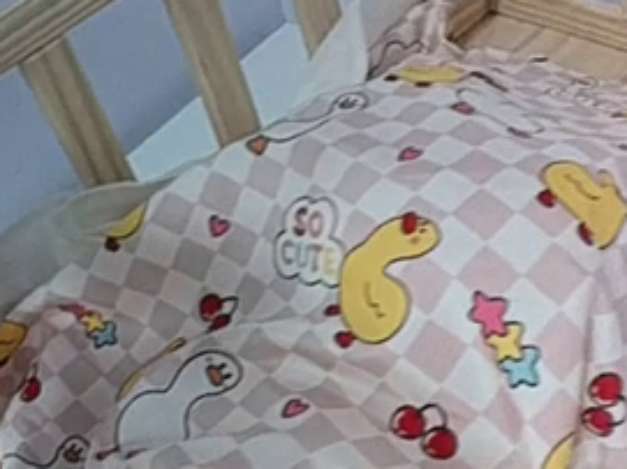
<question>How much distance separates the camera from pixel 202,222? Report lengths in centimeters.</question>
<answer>34.2 cm</answer>
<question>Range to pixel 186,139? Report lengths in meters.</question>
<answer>0.783 m</answer>
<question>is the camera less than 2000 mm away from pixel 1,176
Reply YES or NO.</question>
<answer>YES</answer>
